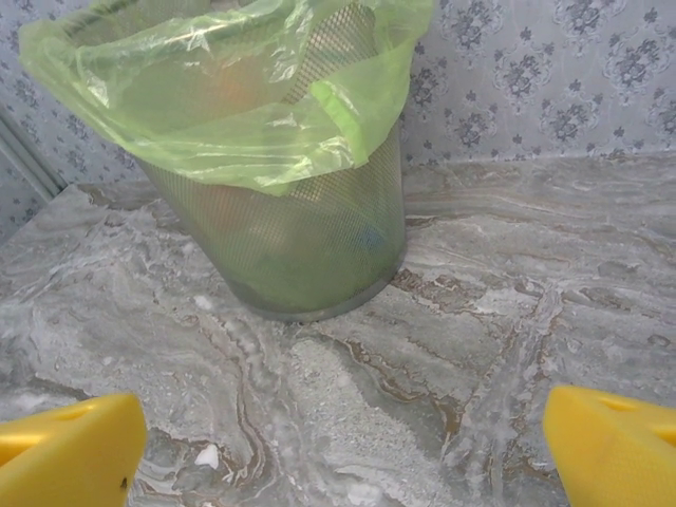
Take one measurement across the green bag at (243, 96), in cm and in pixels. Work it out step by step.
True size ≈ 22.0 cm
Endpoints: (56, 96), (406, 96)
Size in the image = 406 - 56 = 350 px
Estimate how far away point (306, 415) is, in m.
0.345
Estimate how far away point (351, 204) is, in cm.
33.3
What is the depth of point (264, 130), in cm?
23.6
